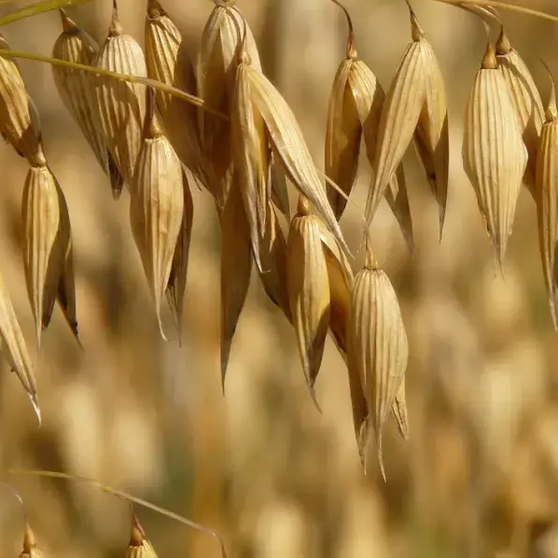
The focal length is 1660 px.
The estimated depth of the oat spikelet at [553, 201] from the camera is 16.0 cm.
